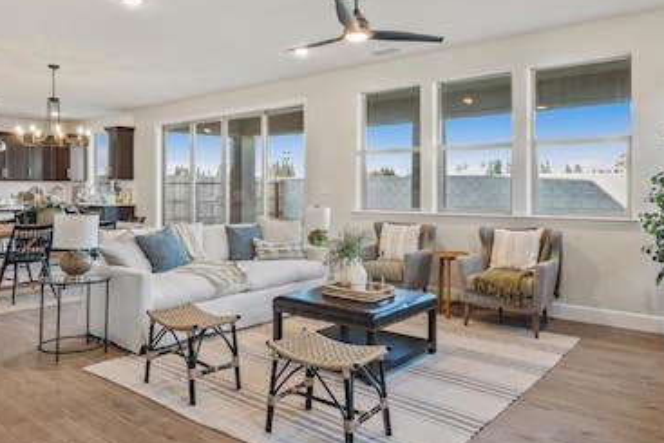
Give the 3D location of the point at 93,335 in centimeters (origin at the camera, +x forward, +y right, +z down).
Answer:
(446, -195, 92)

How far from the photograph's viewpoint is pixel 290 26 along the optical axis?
505cm

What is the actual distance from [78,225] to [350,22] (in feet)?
9.09

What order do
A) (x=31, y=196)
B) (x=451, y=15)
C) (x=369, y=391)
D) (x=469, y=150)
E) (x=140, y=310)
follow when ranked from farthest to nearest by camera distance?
(x=31, y=196)
(x=469, y=150)
(x=451, y=15)
(x=140, y=310)
(x=369, y=391)

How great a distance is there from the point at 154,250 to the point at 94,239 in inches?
20.1

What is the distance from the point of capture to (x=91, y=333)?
14.6 feet

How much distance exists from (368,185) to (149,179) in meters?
4.84

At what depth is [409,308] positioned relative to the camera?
12.4ft

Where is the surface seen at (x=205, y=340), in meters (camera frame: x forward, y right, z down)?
(4.45, -1.03, 0.95)

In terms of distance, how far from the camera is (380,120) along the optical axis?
6.75 metres

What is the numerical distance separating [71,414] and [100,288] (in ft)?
4.88

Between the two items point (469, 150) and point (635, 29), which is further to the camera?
point (469, 150)

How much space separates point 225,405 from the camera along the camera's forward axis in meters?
3.19

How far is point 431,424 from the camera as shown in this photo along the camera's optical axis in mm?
3012

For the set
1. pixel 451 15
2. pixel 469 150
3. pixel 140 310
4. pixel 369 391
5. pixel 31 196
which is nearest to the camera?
pixel 369 391

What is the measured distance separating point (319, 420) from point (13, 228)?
14.7 ft

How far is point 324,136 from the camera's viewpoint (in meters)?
7.12

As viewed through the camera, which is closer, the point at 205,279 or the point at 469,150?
the point at 205,279

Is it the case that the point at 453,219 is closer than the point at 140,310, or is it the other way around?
the point at 140,310

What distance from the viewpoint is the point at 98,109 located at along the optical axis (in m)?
10.1

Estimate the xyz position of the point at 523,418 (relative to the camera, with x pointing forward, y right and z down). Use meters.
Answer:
(3.15, 1.05, 1.08)

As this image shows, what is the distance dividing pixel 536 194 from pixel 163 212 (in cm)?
654

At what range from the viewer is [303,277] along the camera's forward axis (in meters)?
5.45
